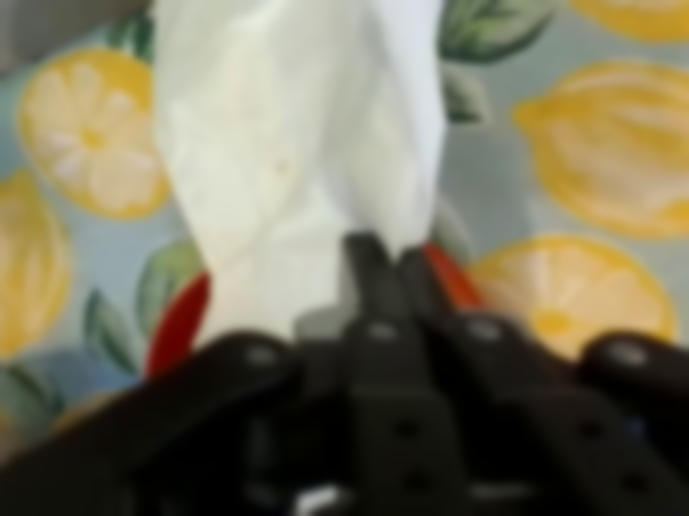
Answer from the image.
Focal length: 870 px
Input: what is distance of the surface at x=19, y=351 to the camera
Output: About 0.400 m
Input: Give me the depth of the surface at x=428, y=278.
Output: About 0.151 m
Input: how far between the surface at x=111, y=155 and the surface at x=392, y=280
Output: About 0.244 m
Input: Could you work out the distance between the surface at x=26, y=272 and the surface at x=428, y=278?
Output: About 0.287 m
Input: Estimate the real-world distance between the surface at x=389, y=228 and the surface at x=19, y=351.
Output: About 0.290 m
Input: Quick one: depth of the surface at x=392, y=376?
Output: About 0.119 m
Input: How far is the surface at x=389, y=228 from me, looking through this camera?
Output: About 0.165 m
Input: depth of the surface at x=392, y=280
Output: About 0.150 m
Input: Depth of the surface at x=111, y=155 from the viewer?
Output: About 0.364 m
